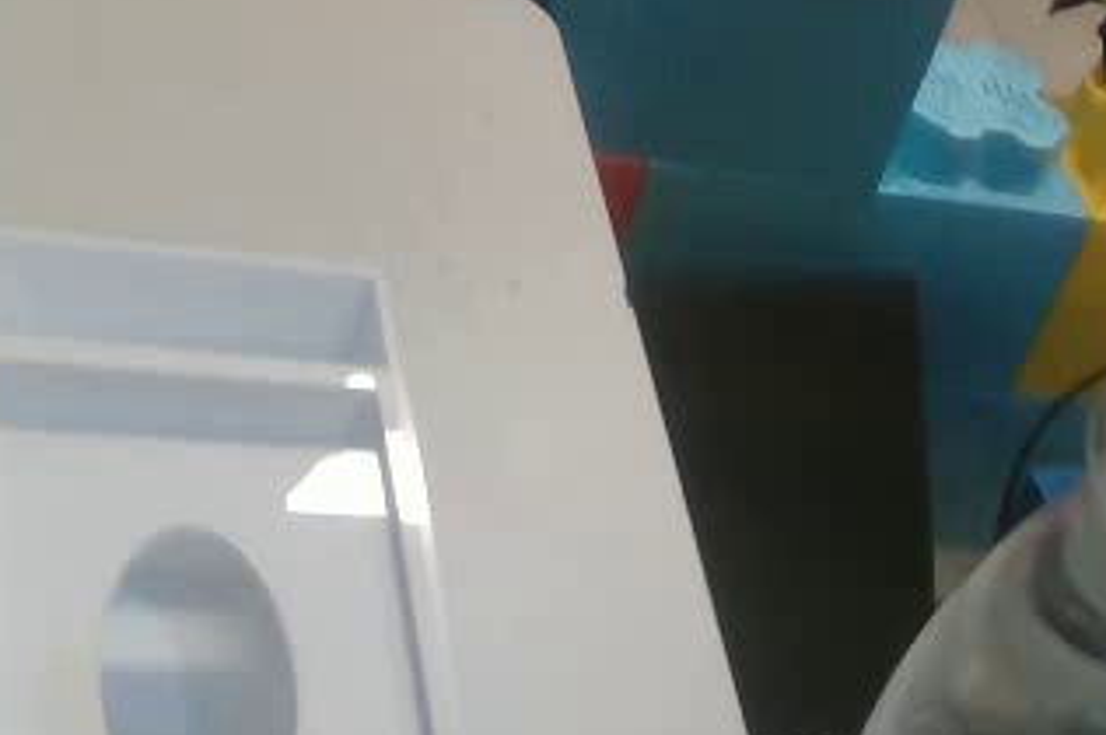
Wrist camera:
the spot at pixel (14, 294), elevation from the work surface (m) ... 0.062
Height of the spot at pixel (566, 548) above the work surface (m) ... 0.000
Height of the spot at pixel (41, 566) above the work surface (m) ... 0.075
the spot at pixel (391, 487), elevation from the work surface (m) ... 0.077
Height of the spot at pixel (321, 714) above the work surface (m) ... 0.076
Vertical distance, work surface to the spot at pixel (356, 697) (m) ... 0.075
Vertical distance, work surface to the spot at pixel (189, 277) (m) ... 0.072
